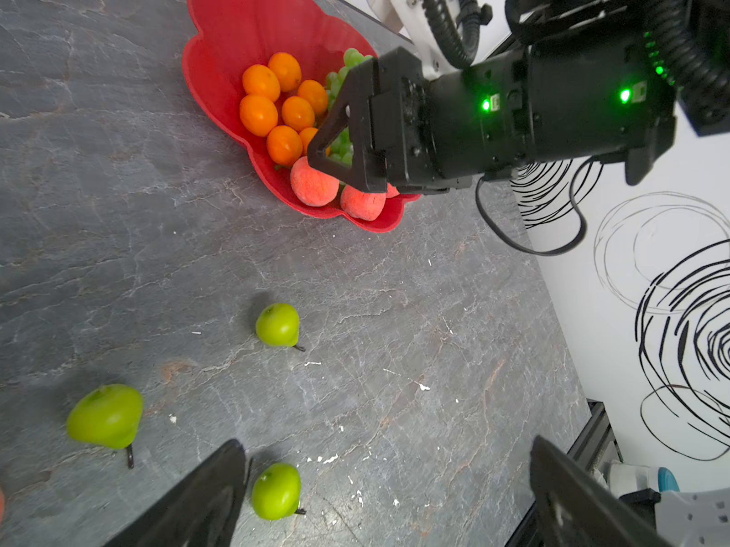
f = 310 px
| the surface at x=635, y=195/the surface at x=239, y=217 farther from lens | the surface at x=635, y=195 |
| nearest to cam (the surface at x=442, y=139|the surface at x=340, y=392) | the surface at x=442, y=139 |
| the surface at x=538, y=379 range from camera | 48 centimetres |
| farther item, the surface at x=415, y=110 vs the surface at x=527, y=505 | the surface at x=527, y=505 |
| 3D dist the surface at x=527, y=505 to the surface at x=442, y=139 | 43 centimetres |
| distance the surface at x=635, y=195 to the surface at x=538, y=379 | 36 centimetres |
| spatial distance the surface at x=239, y=217 to the surface at x=340, y=392 | 17 centimetres |
